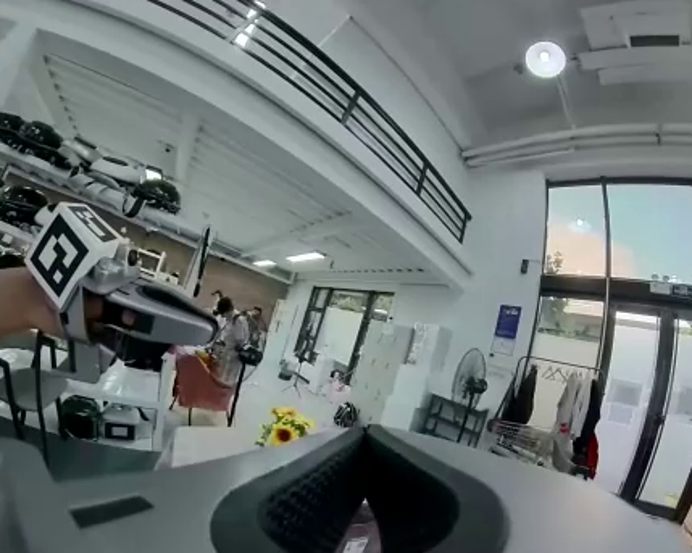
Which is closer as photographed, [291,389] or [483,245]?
[483,245]

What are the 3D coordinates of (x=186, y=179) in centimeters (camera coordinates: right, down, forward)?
(-241.2, -150.8, 334.8)

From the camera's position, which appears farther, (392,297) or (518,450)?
(392,297)

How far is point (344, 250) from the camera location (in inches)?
181.60

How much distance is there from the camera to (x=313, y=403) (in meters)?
4.224

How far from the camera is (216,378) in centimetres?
228.8

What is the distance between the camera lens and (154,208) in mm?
1366

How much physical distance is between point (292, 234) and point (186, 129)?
2393 mm

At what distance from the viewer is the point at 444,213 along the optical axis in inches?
139.62

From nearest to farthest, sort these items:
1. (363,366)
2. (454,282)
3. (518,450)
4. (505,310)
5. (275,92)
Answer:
(275,92) → (518,450) → (505,310) → (454,282) → (363,366)

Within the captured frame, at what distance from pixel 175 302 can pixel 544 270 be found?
13.115 feet

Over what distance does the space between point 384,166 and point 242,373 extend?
2399 millimetres

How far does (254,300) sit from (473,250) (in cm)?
519.4

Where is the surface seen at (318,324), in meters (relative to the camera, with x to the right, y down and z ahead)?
(-0.699, 1.202, 6.031)

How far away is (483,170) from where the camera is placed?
414.4 centimetres

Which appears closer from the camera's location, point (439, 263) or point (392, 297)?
point (439, 263)

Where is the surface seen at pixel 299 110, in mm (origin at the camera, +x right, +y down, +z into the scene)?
(-375, -1290, 1746)

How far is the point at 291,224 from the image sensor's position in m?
4.086

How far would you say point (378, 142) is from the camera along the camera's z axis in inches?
105.70

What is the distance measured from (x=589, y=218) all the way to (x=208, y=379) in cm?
541.0

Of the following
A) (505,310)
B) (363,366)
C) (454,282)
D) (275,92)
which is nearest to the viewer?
(275,92)

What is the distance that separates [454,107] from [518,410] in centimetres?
484.7

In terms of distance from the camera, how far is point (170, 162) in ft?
9.390
